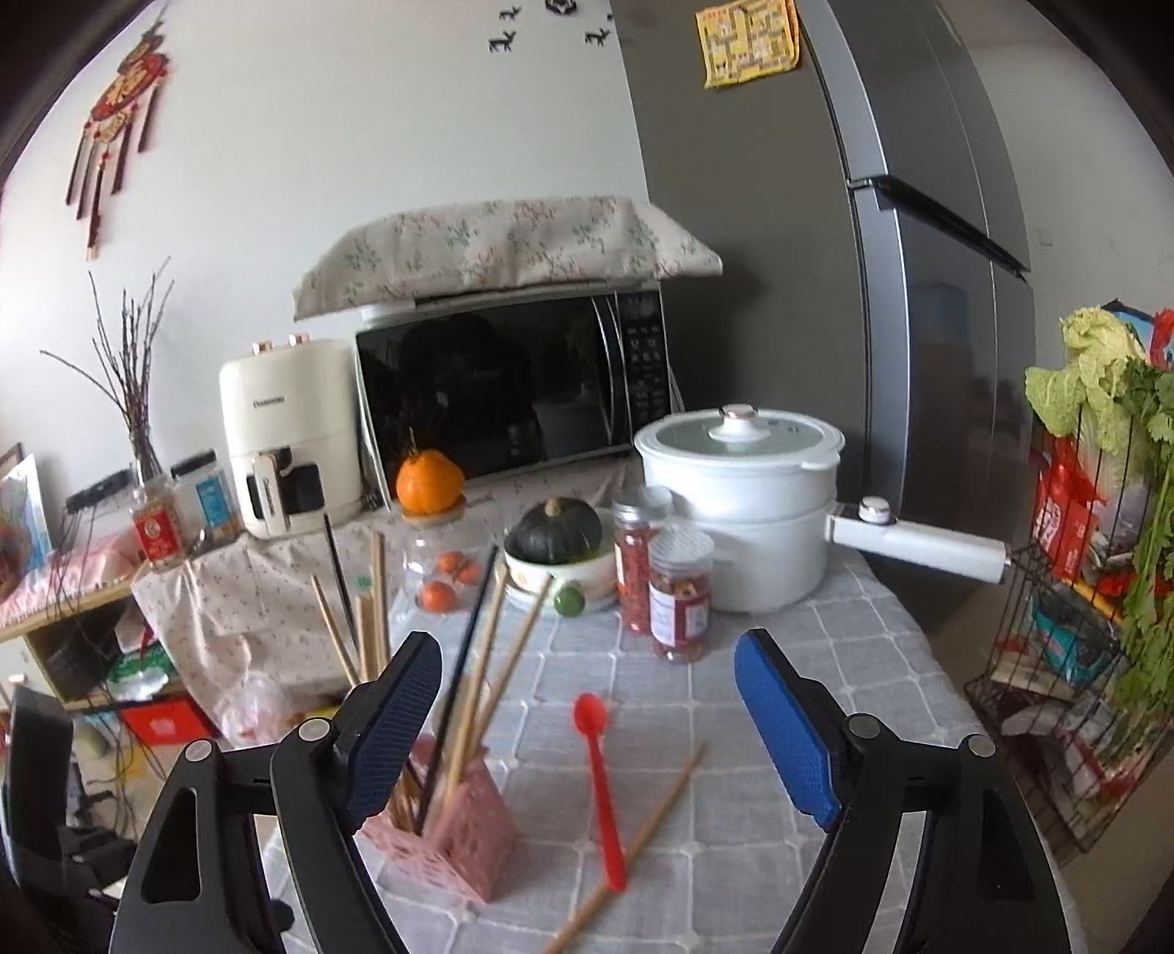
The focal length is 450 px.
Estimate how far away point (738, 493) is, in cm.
39.2
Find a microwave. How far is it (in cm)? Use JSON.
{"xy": [507, 382], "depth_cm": 58.5}
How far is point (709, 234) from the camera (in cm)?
69.5
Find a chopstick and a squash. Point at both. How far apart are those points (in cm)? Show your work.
Chopstick: pixel (601, 896), depth ≈ 20.7 cm
Squash: pixel (556, 531), depth ≈ 49.0 cm
Gap in the image plane ≈ 22.3 cm
Depth gap = 49.0 − 20.7 = 28.3 cm
Total distance = √(gap in the image plane² + depth gap²) = √(22.3² + 28.3²) = 36.0 cm
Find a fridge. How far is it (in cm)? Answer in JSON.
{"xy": [850, 187], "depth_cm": 40.3}
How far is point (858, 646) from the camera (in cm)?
37.6
